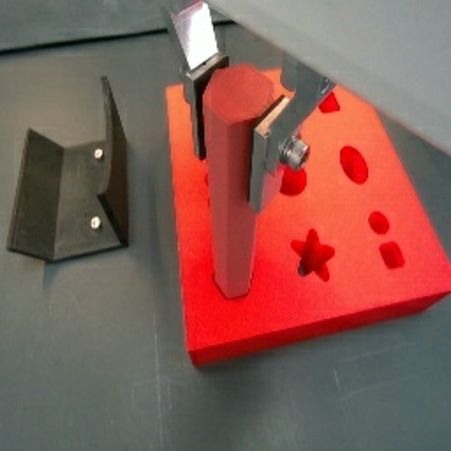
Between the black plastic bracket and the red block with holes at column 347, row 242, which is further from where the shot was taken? black plastic bracket
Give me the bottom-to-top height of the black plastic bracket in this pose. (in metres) 0.065
